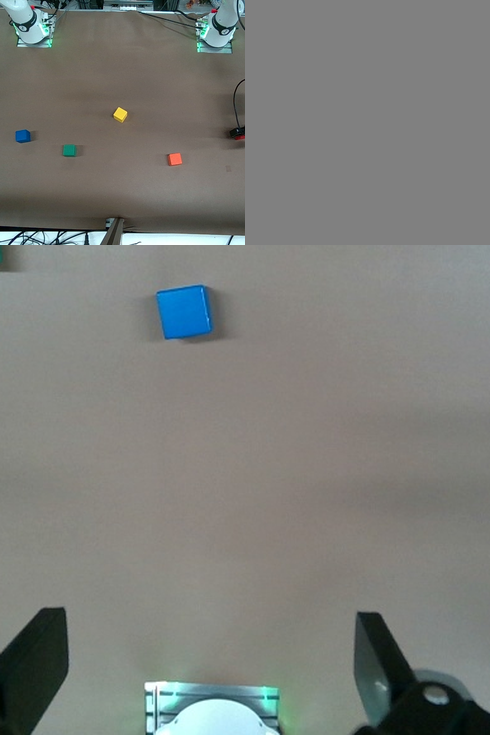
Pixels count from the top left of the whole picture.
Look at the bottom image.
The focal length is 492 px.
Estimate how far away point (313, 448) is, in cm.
60.5
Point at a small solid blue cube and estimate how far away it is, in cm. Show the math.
Location: (185, 312)
Opposite edges: (159, 317), (212, 308)
Size in the image = sqrt((212 - 159)^2 + (317 - 308)^2) = 54 px
Physical size: about 5.6 cm
Distance from the camera = focal length * physical size / size in the image = 492 * 5.6 / 54 = 51.0 cm
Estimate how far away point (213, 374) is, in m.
0.577
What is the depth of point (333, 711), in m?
0.726
